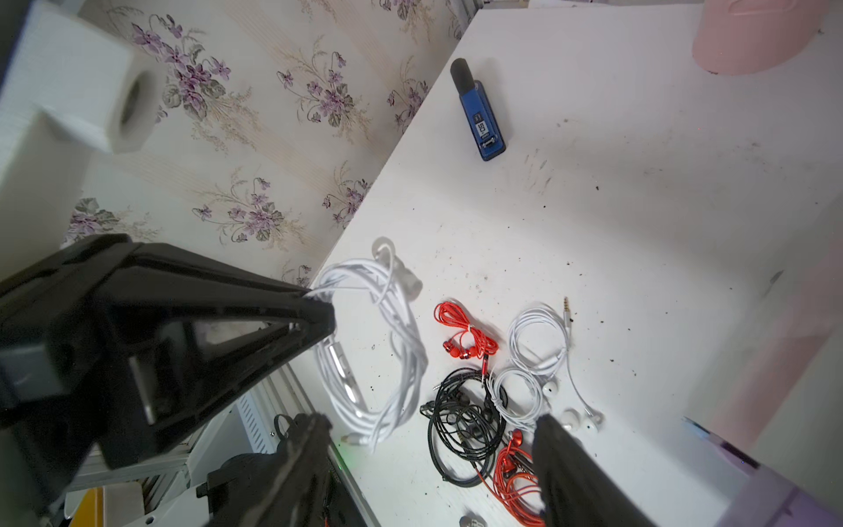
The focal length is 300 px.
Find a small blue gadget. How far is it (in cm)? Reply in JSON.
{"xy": [472, 94], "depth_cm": 42.7}
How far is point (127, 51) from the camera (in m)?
0.088
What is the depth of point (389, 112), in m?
0.590
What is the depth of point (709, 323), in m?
0.262
